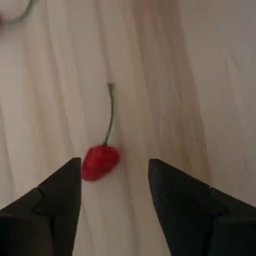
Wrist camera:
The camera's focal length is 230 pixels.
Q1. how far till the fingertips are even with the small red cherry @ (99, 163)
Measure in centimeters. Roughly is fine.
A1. 3

